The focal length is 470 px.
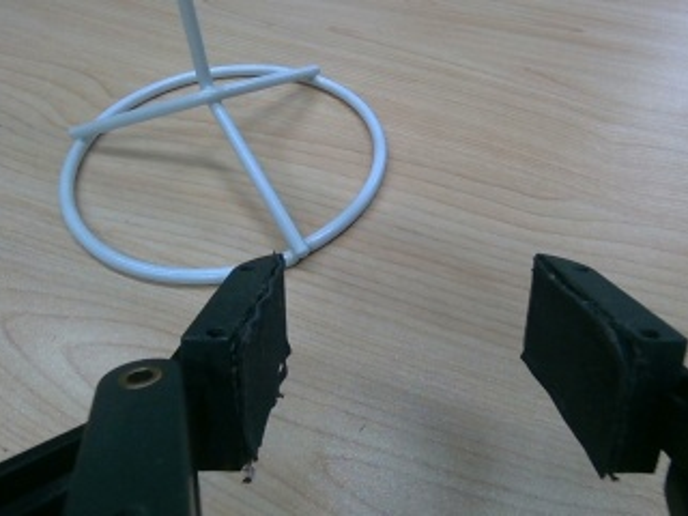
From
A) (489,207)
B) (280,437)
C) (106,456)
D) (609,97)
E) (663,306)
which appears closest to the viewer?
(106,456)

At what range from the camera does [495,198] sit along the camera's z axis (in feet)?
0.612

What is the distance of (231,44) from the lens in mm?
267

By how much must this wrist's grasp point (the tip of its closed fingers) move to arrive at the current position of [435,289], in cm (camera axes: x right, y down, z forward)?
(1.7, 0.4, 4.9)

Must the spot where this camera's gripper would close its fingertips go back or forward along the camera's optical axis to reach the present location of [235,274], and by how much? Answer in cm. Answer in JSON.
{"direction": "back", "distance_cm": 2.0}

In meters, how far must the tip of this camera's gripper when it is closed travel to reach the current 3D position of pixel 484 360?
0.051

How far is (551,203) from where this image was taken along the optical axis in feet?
0.605

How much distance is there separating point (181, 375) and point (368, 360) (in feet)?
0.279

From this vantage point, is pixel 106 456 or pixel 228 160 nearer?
pixel 106 456

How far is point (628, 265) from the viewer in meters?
0.165

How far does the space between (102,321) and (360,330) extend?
8.5cm

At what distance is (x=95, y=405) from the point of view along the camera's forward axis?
6.2cm

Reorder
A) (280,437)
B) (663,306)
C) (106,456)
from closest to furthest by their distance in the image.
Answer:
1. (106,456)
2. (280,437)
3. (663,306)

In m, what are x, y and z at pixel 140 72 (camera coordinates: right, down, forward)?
(-0.107, -0.099, 0.252)

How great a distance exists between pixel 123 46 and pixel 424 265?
22.1 cm

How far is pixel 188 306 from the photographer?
0.526 ft

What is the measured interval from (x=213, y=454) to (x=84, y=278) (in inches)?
4.80

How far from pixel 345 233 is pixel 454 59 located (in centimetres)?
13.8

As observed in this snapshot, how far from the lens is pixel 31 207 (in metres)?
0.191

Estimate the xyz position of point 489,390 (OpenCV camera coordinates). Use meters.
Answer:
(0.044, 0.040, 0.138)

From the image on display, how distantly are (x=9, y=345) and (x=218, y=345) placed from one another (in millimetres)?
124

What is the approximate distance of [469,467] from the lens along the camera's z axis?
125mm

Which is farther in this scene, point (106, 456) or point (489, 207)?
point (489, 207)

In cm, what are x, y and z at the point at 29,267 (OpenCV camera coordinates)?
(-11.3, 0.3, 17.3)

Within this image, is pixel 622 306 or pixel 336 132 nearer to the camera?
pixel 622 306

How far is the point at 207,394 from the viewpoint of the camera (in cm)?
7.0

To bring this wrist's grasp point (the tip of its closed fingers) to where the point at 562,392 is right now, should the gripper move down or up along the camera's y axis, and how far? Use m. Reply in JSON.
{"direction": "down", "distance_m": 0.019}
